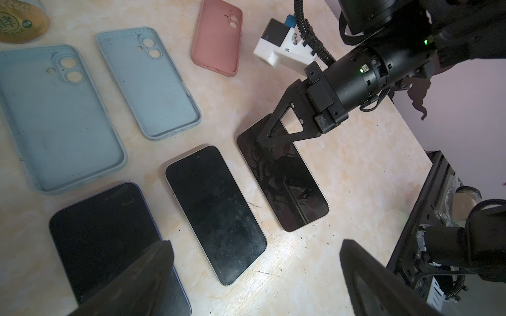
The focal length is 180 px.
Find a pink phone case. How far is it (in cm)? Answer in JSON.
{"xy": [217, 36], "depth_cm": 31.1}
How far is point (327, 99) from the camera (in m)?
0.179
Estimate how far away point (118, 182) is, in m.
0.191
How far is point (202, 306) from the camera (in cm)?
18.7
